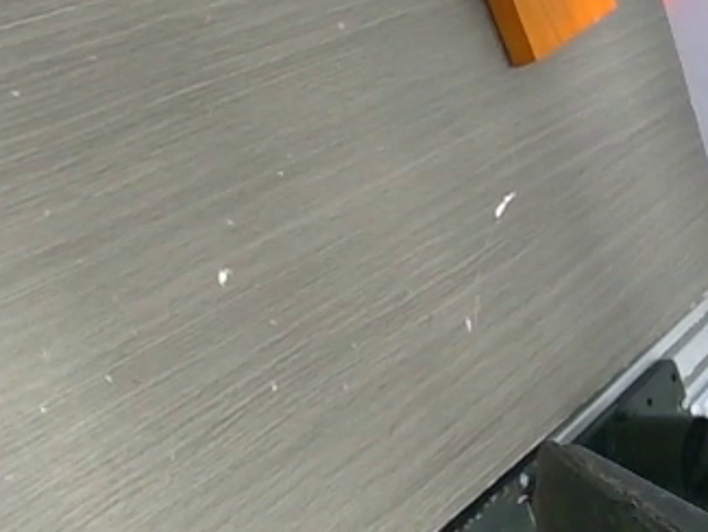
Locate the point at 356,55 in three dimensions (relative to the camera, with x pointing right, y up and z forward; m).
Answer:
(0.000, 0.120, 0.554)

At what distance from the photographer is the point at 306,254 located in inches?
19.98

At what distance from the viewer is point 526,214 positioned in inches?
25.44

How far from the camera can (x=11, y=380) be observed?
0.38 m

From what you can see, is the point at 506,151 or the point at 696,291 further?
the point at 696,291

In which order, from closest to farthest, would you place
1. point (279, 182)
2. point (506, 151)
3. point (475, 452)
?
1. point (279, 182)
2. point (475, 452)
3. point (506, 151)

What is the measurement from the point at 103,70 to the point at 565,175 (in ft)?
1.19

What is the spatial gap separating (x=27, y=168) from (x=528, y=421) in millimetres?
364

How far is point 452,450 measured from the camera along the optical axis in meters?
0.56

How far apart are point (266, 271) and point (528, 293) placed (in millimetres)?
219

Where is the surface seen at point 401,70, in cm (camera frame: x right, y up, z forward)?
(2.7, 11.6, 57.8)

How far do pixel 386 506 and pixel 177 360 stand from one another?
15.9 centimetres

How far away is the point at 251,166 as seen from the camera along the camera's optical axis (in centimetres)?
48.9

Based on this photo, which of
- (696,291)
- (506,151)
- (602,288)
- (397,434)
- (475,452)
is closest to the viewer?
(397,434)

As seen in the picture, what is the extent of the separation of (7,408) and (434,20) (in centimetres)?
36.4

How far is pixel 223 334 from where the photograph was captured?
0.46 m

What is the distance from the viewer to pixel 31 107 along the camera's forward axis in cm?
40.8

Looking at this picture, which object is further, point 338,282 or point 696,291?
point 696,291

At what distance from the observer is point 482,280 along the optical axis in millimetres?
606

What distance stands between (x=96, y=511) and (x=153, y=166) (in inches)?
6.42

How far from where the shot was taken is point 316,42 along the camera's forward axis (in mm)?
533

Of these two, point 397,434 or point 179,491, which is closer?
point 179,491

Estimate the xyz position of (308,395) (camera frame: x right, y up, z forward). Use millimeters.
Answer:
(-25, -69, 494)
